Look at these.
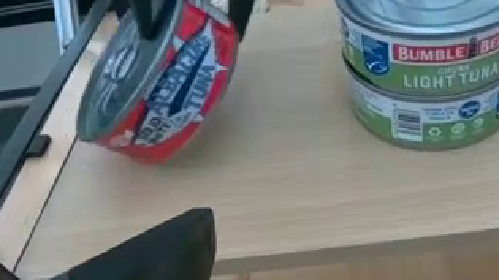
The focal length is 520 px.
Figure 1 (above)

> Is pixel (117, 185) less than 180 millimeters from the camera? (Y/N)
N
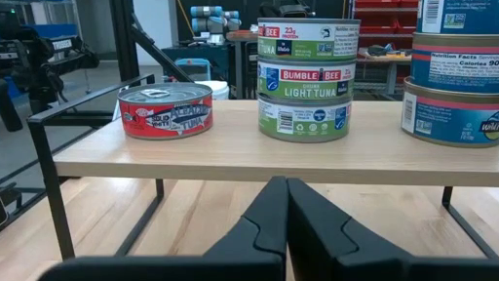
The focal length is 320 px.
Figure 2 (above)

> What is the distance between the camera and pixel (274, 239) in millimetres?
64 millimeters
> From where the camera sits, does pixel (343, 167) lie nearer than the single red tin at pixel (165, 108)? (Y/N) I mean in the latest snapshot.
Y
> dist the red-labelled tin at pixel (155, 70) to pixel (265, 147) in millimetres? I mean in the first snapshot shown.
65 millimeters
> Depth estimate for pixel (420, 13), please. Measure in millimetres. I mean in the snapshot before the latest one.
195 millimeters
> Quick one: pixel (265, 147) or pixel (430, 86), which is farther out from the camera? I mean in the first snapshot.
Pixel (265, 147)
